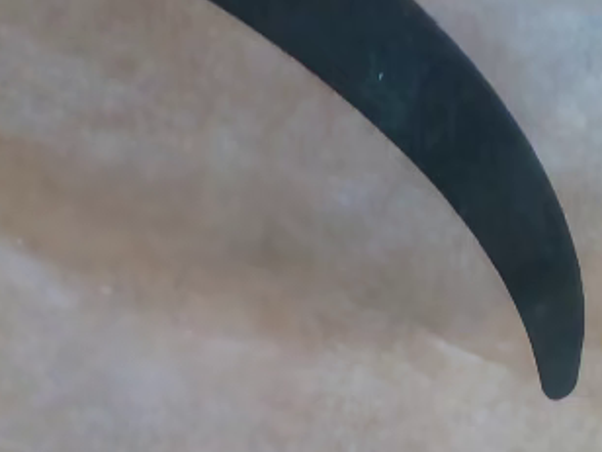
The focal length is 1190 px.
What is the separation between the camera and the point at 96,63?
23.0 cm

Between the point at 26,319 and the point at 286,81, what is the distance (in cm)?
7.8

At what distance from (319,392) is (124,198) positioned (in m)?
0.068

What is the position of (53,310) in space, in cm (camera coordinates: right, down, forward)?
(-5.4, 1.8, 25.7)

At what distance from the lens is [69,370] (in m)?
0.265

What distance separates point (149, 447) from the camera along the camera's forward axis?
0.279 m

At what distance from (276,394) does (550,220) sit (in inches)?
2.87

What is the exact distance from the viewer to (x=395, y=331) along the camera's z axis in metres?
0.272

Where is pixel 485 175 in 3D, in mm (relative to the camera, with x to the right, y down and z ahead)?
(39, -11, 254)

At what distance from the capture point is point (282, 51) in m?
0.233

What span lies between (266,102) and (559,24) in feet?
0.193

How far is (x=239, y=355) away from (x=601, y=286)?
8.2 cm

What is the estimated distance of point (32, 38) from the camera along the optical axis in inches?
8.86

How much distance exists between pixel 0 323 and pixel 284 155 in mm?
73

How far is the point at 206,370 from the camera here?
0.271 metres

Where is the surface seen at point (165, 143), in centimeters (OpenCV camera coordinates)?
(-2.8, -1.7, 24.1)

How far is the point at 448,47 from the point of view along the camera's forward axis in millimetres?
237

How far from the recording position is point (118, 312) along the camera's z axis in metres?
0.259
